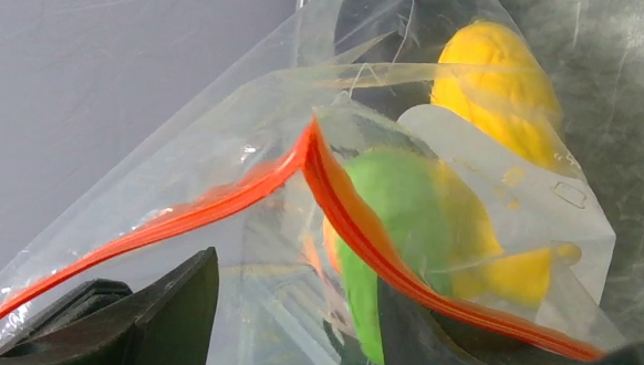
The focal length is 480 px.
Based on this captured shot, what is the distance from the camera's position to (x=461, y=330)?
8.5 cm

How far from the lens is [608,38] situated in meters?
0.225

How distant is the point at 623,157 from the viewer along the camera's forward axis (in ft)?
0.737

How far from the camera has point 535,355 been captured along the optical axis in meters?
0.070

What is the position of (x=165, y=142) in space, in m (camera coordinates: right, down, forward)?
(-0.148, -0.038, 0.452)

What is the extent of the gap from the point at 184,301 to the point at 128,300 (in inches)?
0.51

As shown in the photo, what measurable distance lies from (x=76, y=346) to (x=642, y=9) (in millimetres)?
249

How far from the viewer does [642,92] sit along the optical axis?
21.6 centimetres

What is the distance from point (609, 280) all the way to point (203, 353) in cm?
20.4

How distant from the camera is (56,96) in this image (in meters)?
0.387

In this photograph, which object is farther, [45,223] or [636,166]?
[45,223]

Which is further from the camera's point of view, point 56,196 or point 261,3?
point 261,3

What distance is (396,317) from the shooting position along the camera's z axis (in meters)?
0.110

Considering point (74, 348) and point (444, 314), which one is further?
point (444, 314)

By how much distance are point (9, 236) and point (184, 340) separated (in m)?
0.379

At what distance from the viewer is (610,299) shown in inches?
9.25

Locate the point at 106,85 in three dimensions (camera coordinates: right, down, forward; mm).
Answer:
(-183, -82, 406)
